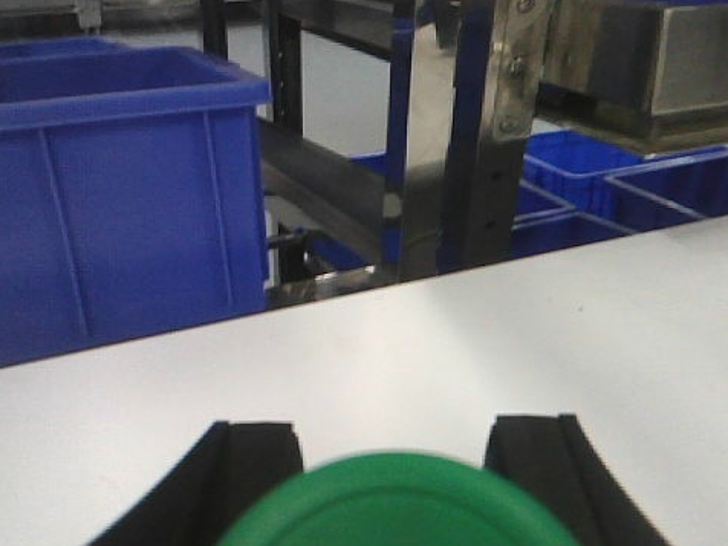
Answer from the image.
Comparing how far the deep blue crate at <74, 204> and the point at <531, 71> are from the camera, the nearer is the deep blue crate at <74, 204>.
